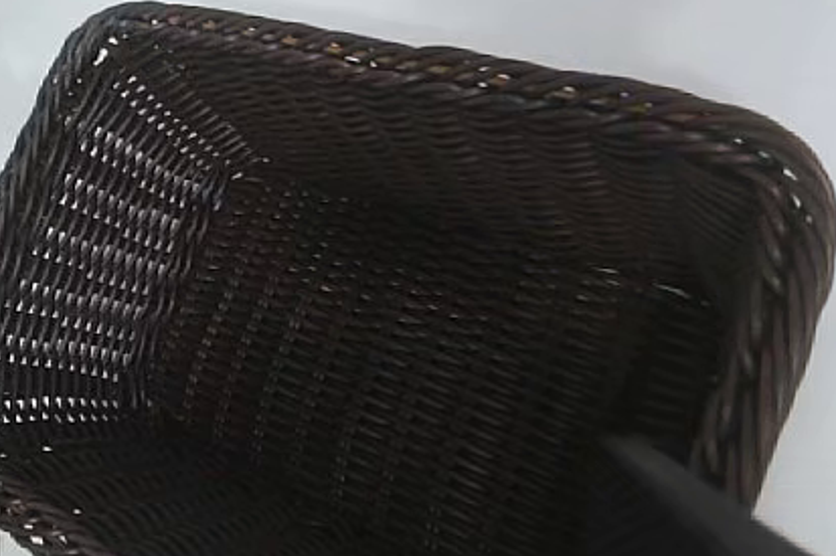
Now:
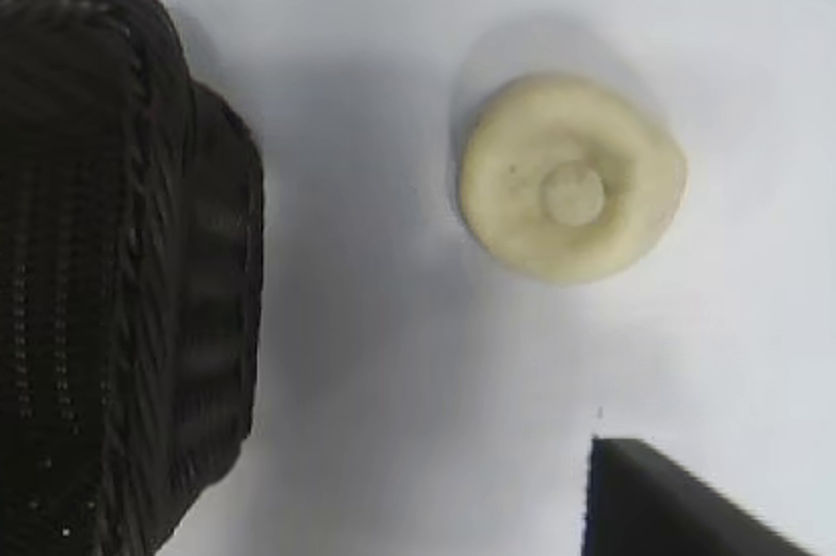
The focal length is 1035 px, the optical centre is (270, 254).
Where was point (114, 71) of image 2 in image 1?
[663, 217]
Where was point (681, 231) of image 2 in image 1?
out of view
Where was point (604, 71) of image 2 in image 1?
out of view
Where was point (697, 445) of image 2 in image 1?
out of view
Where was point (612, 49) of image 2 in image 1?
out of view
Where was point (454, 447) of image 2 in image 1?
out of view
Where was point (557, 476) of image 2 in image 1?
out of view
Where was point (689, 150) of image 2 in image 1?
out of view
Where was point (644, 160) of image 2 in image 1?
out of view
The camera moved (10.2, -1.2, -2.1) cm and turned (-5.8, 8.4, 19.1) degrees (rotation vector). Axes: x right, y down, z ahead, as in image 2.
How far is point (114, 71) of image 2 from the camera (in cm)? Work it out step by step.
Match in image 1: (663, 217)
Lens distortion: small
Without the rotation = (663, 217) rotated by (5.8, -8.4, -19.1) degrees = (455, 18)
Disparity in x = 455 - 114 = 341 px
Pixels from centre = 455 - 270 = 185 px
Depth = (focal length · move right - pixels from centre · move ahead) / disparity = (1035 · 10.2 - 185 · (-2.1)) / 341 = (10557 - (-388.5)) / 341 = 10945.5 / 341 = 32.1 cm
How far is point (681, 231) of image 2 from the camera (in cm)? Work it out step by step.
Match in image 1: out of view, so can't triangulate
Depth ≈ 30.2 cm
